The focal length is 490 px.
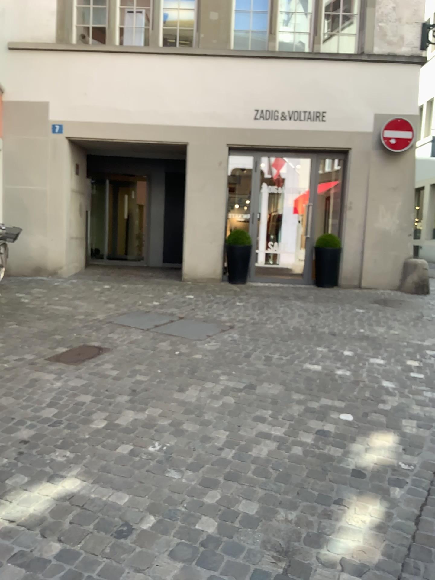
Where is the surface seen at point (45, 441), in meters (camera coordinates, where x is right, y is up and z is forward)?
(-0.99, -0.88, 2.78)

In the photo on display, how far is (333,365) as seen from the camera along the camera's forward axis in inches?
168

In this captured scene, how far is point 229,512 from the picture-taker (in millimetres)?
2191

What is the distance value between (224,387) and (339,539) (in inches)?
68.5

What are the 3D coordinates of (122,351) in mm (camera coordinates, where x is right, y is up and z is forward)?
(-892, -584, 4512)

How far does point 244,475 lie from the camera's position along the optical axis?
8.15ft

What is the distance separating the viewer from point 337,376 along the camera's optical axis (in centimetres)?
397

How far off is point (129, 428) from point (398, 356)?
2.72 metres

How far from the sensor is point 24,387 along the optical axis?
3557 millimetres

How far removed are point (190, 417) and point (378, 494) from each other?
1.24m

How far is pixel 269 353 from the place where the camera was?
4574 millimetres

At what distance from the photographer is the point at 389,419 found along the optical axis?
3.20 metres

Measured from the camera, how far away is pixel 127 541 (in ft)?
6.53

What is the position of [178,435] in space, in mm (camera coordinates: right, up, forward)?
(-235, -873, 2891)

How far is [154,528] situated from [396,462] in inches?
54.9

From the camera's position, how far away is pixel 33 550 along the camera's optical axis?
6.35 feet

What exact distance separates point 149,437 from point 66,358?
5.53 ft
